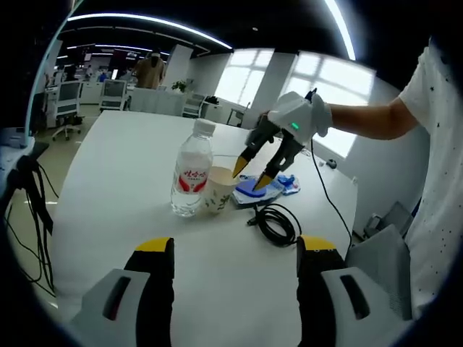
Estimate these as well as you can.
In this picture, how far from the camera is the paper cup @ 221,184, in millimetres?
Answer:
about 268 mm
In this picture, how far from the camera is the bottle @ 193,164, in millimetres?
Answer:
about 219 mm
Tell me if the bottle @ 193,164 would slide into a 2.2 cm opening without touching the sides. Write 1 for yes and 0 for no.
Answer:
0
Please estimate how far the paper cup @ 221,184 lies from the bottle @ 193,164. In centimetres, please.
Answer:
about 7.0 cm
